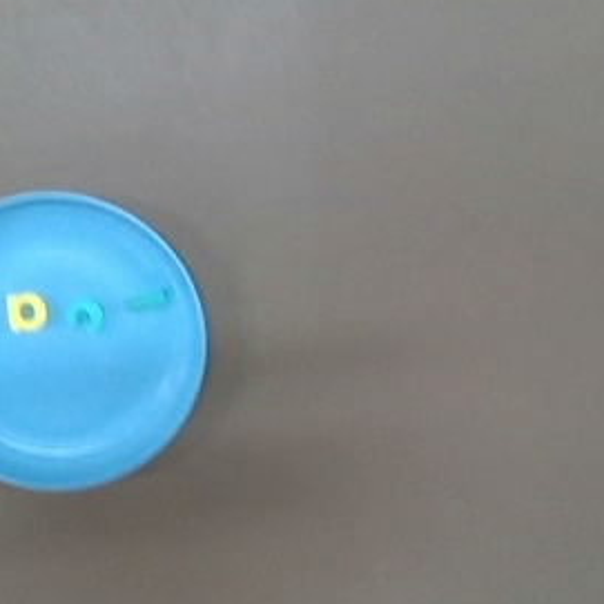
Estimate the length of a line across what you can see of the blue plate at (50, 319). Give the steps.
Real span ≈ 19.8 cm
Edge pixels: (53, 192), (53, 489)
Apparent span = 489 − 192 = 297 px
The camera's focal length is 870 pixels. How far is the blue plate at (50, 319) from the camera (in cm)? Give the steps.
Depth = focal length × real span ÷ apparent span = 870 × 19.8 ÷ 297 = 58.0 cm
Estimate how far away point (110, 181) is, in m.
0.57
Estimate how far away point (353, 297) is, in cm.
59.8
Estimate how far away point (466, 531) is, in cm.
63.6
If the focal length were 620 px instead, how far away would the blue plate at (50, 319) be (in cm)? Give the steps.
Depth = focal length × real span ÷ apparent span = 620 × 19.8 ÷ 297 = 41.3 cm
